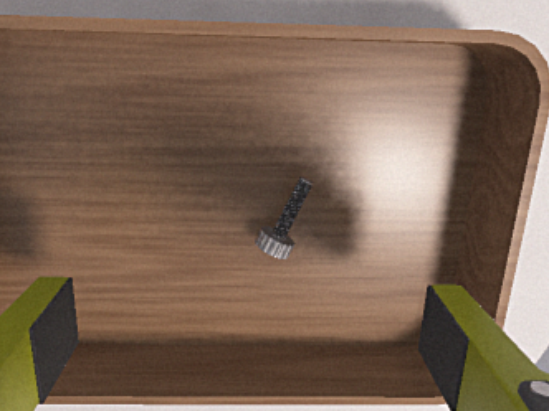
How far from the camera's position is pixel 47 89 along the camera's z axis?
169mm

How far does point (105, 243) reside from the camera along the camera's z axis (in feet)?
0.618

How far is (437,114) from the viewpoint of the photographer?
18.4cm

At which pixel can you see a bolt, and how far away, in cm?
(278, 235), 18.3 cm

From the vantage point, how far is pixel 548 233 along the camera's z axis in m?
0.207

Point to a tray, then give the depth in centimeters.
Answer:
[194, 190], 18.5 centimeters
